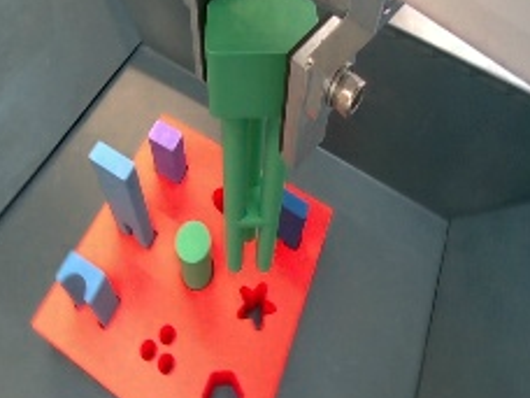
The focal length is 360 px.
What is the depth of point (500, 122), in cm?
36.9
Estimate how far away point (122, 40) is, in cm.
56.4
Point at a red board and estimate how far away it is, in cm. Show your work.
Location: (198, 343)
Edge pixels: (86, 234), (290, 350)
Size in the image = sqrt((290 - 86)^2 + (350 - 234)^2) = 235 px
Physical size ≈ 23.1 cm
Distance = focal length * physical size / size in the image = 360 * 23.1 / 235 = 35.4 cm
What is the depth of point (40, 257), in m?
0.429
